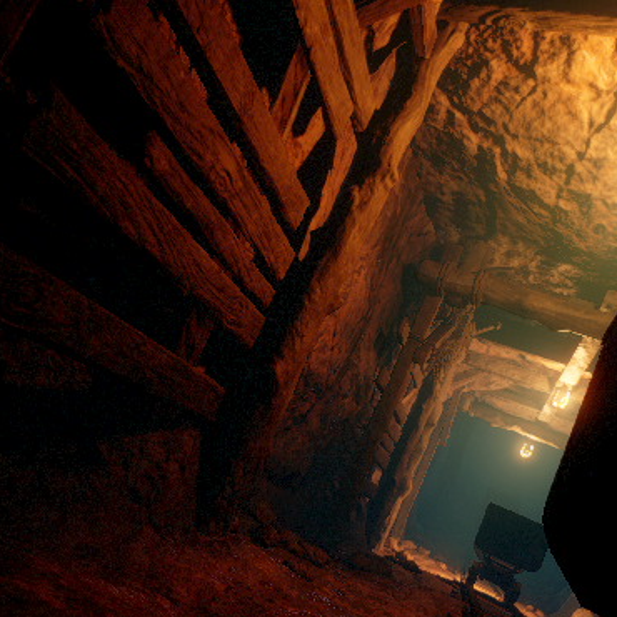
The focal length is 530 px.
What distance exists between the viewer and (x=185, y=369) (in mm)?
2886

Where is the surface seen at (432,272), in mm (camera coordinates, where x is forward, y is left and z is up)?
(7157, -1639, 442)

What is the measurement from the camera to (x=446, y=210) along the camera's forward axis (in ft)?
23.5

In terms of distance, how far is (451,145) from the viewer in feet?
19.7

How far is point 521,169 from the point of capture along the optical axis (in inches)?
223

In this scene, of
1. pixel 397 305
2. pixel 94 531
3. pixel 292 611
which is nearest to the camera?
pixel 94 531

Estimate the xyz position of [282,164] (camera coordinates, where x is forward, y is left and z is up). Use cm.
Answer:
(317, 15, 81)

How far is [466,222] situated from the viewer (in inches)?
284

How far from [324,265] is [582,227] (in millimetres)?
3656

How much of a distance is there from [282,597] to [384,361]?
576cm

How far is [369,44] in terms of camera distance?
4118 millimetres

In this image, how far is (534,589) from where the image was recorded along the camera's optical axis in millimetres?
14215

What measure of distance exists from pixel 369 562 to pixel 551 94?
497cm

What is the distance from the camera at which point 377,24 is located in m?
3.93

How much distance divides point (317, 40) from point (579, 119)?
9.44 feet

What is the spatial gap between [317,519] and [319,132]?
6.04 m

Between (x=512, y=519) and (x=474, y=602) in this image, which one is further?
(x=512, y=519)

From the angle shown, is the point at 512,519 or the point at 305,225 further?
the point at 512,519

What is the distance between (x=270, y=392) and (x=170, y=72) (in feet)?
6.21

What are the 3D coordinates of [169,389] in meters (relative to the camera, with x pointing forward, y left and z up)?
(2.80, 0.74, -0.44)

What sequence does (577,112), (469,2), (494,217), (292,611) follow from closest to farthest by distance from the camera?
1. (292,611)
2. (469,2)
3. (577,112)
4. (494,217)

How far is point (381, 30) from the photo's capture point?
403 centimetres

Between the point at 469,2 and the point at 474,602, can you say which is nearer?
the point at 469,2
